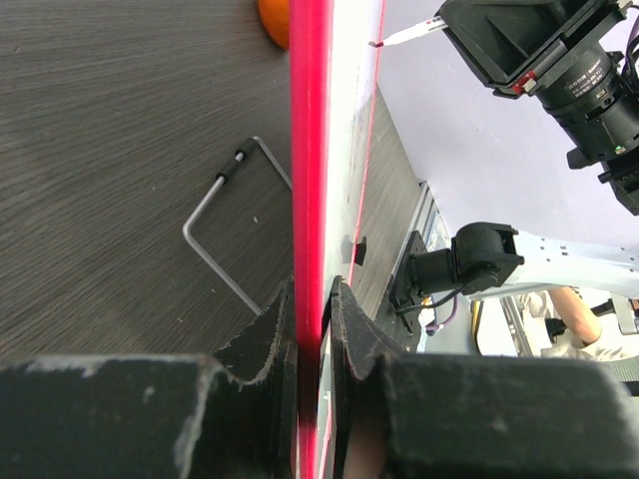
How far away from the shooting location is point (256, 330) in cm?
9.4

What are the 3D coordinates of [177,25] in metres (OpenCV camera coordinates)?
(-0.113, -0.170, 0.306)

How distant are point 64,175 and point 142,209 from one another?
45 mm

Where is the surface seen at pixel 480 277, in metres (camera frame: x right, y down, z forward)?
(0.209, 0.047, 0.509)

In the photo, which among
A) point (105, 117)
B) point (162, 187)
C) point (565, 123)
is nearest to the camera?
point (105, 117)

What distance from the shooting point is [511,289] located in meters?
0.57

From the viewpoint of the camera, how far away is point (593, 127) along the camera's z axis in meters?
0.34

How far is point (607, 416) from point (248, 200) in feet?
1.01

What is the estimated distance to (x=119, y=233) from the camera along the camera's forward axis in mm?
220

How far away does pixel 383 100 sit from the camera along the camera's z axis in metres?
0.75

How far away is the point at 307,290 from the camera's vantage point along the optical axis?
86 millimetres

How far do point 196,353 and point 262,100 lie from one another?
251 mm

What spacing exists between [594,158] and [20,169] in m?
0.45

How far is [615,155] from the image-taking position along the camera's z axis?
0.35m

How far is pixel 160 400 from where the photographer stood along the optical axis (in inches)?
1.24

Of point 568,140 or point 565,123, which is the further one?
point 568,140

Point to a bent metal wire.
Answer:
(204, 204)

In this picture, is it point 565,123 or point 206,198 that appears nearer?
point 206,198
